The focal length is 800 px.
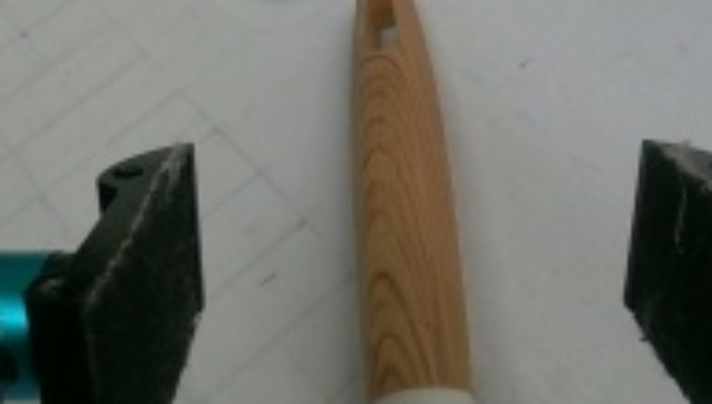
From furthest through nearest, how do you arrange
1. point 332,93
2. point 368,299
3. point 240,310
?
point 332,93
point 240,310
point 368,299

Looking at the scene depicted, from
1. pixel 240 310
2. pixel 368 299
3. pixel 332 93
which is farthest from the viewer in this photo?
pixel 332 93

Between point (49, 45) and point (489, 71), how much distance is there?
0.135m

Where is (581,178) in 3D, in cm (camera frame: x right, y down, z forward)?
(5.4, -0.6, 19.3)

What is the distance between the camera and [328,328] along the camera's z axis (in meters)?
0.185

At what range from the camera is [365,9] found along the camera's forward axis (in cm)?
21.7

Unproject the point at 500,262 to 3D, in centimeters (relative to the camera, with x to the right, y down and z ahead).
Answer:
(3.3, 1.4, 18.6)

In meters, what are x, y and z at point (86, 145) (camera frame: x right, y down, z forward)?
(-0.076, -0.016, 0.222)

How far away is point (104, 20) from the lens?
0.802 feet

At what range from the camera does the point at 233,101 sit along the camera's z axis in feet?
0.725

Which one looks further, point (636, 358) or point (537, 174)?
point (537, 174)

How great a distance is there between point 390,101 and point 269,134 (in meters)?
0.038

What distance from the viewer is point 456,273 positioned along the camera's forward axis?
0.555 feet

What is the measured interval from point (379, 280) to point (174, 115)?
8.8 centimetres

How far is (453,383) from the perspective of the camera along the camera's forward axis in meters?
0.153

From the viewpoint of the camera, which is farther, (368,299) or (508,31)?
(508,31)

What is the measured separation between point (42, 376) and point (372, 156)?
125mm

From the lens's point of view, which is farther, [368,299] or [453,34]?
[453,34]

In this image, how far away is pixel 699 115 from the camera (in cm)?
19.6

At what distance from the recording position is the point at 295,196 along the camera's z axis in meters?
0.203

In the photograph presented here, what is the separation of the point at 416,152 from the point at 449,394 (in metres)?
0.058

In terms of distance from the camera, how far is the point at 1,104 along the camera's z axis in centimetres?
23.4

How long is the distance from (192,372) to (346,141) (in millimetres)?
70
